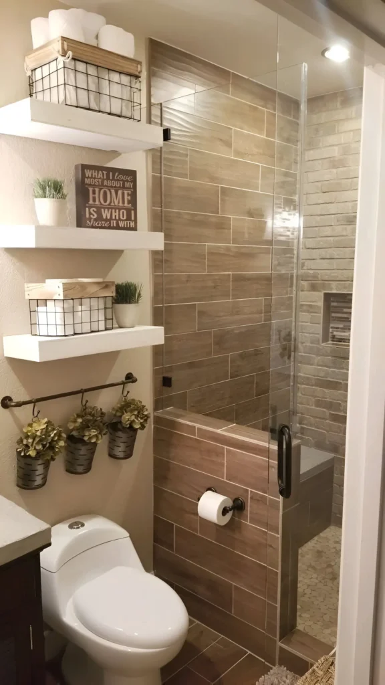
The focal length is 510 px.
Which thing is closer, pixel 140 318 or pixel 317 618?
pixel 317 618

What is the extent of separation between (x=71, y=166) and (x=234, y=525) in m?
1.62

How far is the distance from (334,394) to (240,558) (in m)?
0.80

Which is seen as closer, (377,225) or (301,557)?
(377,225)

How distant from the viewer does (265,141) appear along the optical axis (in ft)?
9.18

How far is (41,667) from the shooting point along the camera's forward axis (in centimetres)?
158

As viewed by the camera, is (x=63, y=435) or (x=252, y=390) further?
(x=252, y=390)

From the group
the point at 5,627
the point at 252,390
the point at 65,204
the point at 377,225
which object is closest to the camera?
the point at 377,225

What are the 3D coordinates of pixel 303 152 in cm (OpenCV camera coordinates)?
(48, -83, 224)

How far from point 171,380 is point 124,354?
32 cm

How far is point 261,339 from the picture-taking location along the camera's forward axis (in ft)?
9.71

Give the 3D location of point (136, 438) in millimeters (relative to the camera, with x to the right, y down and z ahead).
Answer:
(-267, 458, 2451)

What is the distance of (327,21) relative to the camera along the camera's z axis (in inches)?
23.2

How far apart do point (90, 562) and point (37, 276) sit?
3.72 ft

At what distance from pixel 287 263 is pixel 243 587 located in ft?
4.44

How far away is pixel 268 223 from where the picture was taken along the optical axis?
289 cm

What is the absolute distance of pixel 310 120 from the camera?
8.25 feet

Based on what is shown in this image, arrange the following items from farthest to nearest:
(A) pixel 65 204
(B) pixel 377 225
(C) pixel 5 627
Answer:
(A) pixel 65 204
(C) pixel 5 627
(B) pixel 377 225

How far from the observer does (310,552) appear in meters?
2.07

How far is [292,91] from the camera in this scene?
2.06 metres

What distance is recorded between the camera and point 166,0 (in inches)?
77.4

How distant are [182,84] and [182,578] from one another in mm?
2350

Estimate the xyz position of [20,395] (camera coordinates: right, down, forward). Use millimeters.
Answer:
(-662, 202, 1973)
